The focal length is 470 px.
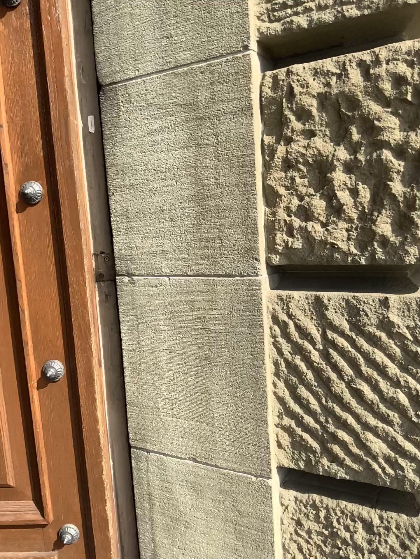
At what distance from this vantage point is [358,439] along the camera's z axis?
106cm

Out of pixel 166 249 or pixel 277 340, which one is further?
pixel 166 249

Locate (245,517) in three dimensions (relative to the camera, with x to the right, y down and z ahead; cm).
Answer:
(9, 63, 121)

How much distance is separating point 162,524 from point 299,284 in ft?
2.68

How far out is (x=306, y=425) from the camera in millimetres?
1119

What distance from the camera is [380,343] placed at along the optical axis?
101cm

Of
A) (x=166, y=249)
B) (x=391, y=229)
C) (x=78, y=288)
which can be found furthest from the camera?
(x=78, y=288)

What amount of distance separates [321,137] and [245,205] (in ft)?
0.74

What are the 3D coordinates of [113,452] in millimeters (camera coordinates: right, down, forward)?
(-290, 544, 1422)

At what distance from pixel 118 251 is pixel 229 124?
466 mm

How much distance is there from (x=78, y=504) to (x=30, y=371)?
431mm

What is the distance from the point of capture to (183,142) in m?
1.15

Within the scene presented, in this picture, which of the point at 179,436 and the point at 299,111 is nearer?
the point at 299,111

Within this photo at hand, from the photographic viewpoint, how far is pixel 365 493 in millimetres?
1124

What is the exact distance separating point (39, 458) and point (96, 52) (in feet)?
3.86

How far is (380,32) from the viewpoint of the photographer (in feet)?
3.28

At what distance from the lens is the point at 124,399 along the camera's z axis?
1359 millimetres

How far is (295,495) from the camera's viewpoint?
3.86ft

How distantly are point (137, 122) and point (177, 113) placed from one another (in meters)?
0.12

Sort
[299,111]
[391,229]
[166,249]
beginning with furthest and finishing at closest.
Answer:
[166,249] > [299,111] > [391,229]

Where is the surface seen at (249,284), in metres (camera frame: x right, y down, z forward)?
(0.10, 0.03, 1.12)

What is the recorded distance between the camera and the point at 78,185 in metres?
1.29

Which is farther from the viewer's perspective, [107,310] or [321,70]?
[107,310]
